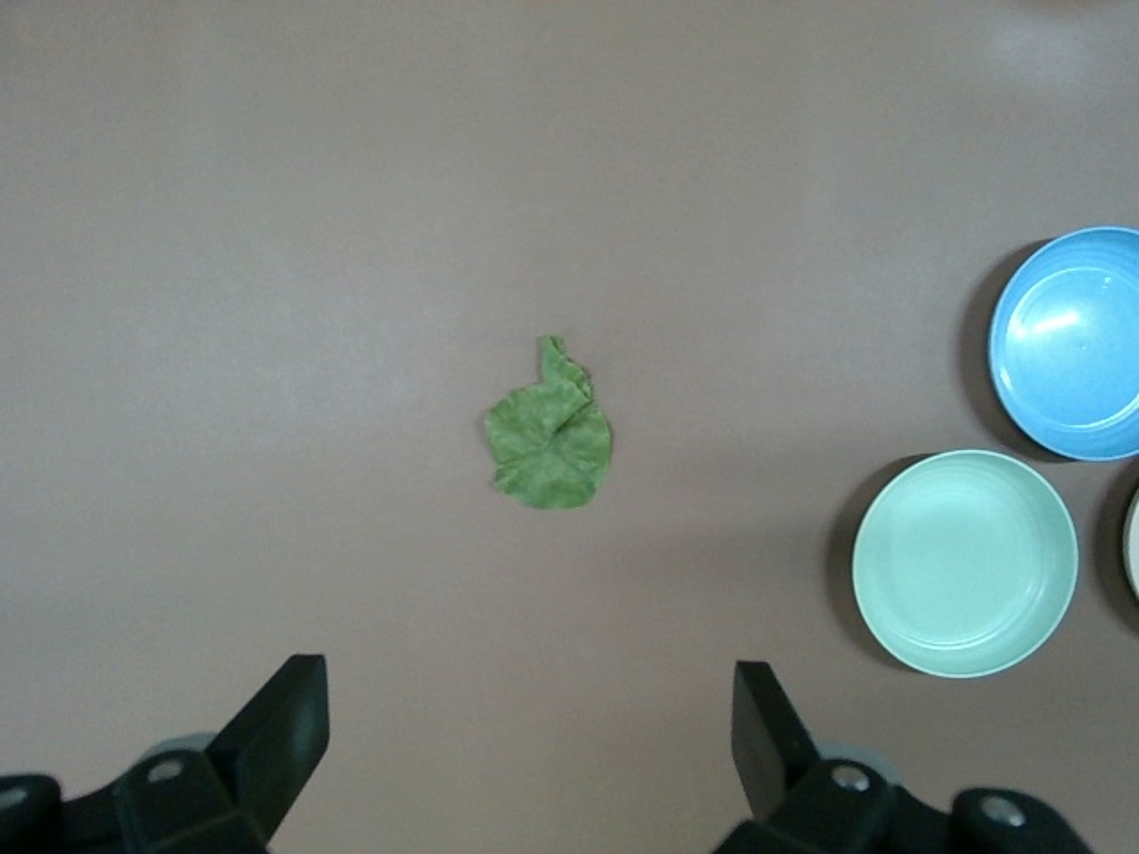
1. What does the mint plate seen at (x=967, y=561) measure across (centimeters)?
~19.8 centimeters
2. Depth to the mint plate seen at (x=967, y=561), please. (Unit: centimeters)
~60.5 centimeters
